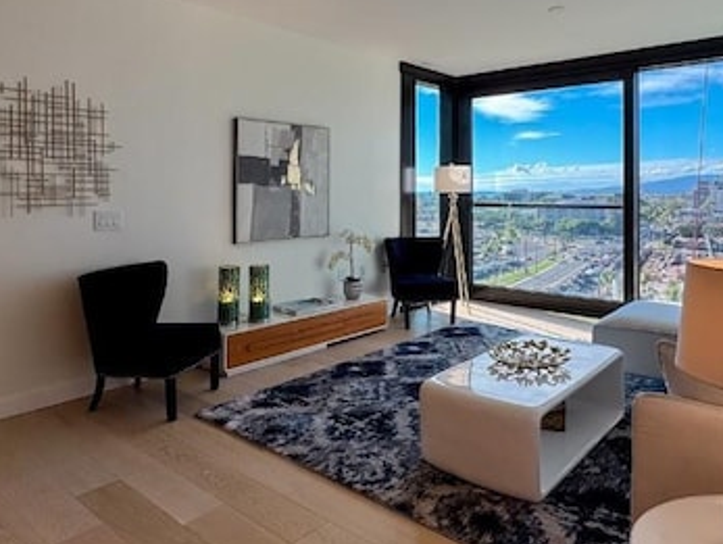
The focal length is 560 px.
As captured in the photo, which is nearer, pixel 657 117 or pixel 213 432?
pixel 213 432

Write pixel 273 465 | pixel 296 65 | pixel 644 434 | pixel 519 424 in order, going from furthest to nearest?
1. pixel 296 65
2. pixel 273 465
3. pixel 519 424
4. pixel 644 434

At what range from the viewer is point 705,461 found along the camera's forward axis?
1.67 metres

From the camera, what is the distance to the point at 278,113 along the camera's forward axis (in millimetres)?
4425

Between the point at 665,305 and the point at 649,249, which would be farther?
the point at 649,249

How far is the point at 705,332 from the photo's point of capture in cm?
120

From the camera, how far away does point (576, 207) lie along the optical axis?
5512 millimetres

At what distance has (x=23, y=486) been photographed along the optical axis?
2629 millimetres

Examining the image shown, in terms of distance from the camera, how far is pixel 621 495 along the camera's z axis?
237cm

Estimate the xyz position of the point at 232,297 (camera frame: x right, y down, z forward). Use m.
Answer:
(-0.90, 0.13, 4.10)

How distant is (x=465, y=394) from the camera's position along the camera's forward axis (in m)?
2.47

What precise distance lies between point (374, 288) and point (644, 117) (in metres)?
3.06

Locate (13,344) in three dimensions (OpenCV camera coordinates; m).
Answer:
(-1.93, 0.36, 3.35)

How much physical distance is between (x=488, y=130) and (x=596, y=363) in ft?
12.6

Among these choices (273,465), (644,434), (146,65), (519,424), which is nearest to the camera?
(644,434)

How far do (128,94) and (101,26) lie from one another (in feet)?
1.44

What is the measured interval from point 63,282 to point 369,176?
2.78m

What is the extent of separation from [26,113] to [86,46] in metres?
0.55

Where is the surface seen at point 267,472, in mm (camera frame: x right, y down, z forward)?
(-402, 856, 2678)

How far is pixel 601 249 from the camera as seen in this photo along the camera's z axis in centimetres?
540

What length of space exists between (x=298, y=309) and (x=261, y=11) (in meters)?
2.27

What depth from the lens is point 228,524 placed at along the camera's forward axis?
231 cm

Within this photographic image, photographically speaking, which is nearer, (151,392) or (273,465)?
(273,465)
